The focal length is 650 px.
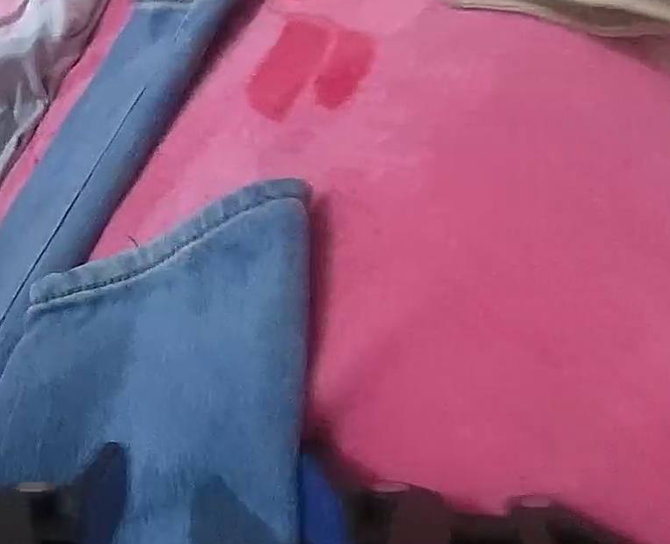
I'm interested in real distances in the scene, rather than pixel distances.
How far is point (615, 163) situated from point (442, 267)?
43 mm

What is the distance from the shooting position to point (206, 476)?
0.431 ft

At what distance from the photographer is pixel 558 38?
146 mm

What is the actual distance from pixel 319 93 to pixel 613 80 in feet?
0.33

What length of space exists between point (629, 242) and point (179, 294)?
0.11 meters

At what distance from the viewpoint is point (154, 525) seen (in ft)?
0.44

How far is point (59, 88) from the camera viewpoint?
1.479ft

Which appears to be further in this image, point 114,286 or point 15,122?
point 15,122

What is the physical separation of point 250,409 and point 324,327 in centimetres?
2.6

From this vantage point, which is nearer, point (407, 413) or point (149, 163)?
point (407, 413)

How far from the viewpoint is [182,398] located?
14.7 cm

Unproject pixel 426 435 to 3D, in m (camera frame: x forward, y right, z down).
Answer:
(0.122, 0.018, 0.031)

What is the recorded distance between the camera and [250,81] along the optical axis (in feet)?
0.80

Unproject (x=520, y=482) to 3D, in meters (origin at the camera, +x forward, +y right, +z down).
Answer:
(0.106, 0.033, 0.035)

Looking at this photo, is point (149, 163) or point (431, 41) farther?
point (149, 163)

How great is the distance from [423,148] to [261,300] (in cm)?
5.5

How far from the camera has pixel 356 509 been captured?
9.1cm

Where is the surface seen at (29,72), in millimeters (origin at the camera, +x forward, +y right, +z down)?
(446, -225, -156)

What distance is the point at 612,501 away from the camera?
94mm

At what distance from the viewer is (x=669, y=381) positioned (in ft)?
0.31

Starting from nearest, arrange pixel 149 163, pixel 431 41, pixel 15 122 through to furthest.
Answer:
pixel 431 41
pixel 149 163
pixel 15 122

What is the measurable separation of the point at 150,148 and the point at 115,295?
117 mm

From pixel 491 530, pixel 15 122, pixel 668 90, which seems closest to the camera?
pixel 491 530
